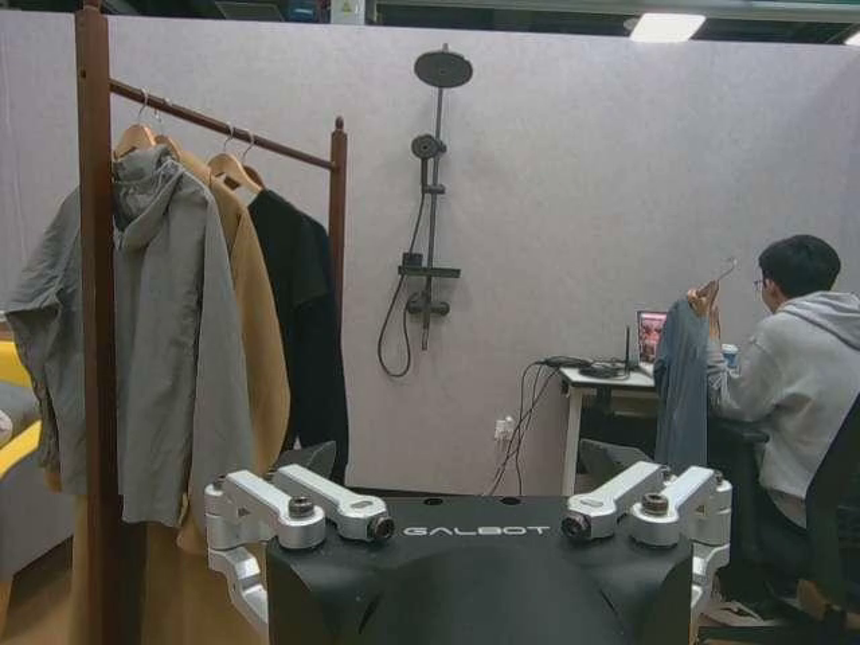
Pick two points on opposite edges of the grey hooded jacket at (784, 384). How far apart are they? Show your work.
Actual size ≈ 58.9 cm
Edge pixels: (784, 304), (784, 512)
Size in the image = 512 - 304 = 208 px
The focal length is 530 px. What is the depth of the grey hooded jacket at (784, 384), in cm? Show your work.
Distance = focal length · actual size / size in the image = 530 · 58.9 / 208 = 150.1 cm
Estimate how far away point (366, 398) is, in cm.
255.8
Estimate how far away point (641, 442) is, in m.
2.094
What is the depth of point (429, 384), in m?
2.538
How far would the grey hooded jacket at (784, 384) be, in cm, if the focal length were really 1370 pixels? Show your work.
Distance = focal length · actual size / size in the image = 1370 · 58.9 / 208 = 387.9 cm
